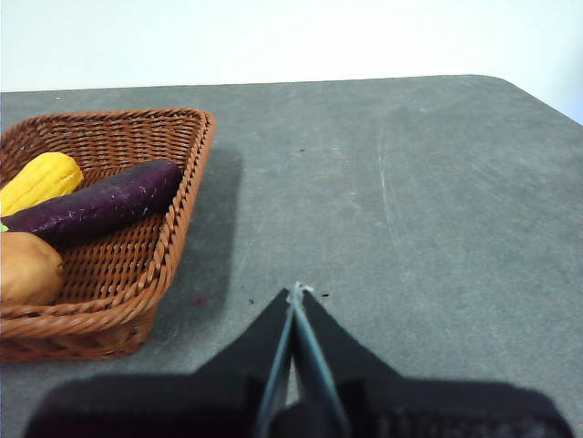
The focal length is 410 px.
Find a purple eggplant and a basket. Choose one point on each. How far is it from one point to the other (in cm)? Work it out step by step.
Purple eggplant: pixel (120, 200), depth ≈ 31.7 cm
Basket: pixel (118, 273), depth ≈ 30.4 cm
Difference across the image ≈ 5.5 cm
Depth difference = 31.7 - 30.4 = 1.3 cm
Straight-line distance = sqrt(difference across the image^2 + depth difference^2) = sqrt(5.5^2 + 1.3^2) = 5.7 cm
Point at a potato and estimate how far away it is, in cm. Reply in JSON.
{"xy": [31, 265], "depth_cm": 23.6}
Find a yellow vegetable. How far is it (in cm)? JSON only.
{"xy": [51, 175], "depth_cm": 34.2}
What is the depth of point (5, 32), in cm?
63.8
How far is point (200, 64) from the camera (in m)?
0.69
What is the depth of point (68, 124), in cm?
40.9
